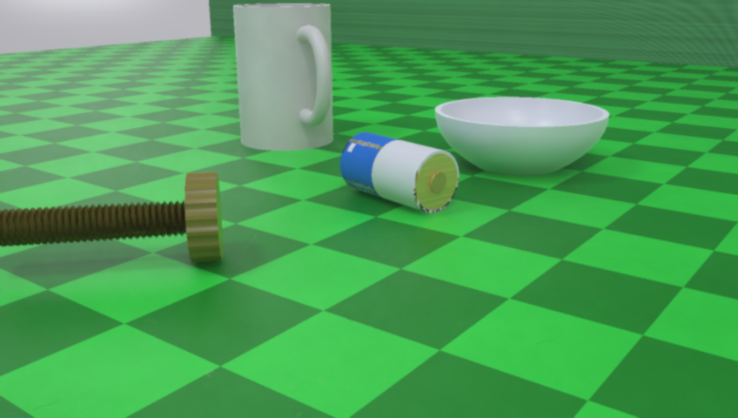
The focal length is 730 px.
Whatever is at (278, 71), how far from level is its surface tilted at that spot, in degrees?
90°.
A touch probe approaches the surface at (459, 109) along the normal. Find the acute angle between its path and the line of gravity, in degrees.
80°.
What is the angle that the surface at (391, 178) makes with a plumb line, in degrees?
5°.
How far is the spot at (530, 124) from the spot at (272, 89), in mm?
182mm.
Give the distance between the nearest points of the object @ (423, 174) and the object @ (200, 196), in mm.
90mm.
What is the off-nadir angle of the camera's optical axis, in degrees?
72°.
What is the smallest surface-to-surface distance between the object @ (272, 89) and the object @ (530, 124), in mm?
70mm.
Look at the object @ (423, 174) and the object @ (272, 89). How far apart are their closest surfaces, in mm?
74mm.
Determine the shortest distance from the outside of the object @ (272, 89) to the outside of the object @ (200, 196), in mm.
168mm.
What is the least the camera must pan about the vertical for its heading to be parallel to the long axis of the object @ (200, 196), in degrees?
81°.
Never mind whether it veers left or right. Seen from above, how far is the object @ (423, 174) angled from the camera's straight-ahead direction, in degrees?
39°.
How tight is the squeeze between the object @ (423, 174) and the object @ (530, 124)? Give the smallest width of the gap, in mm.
43mm.
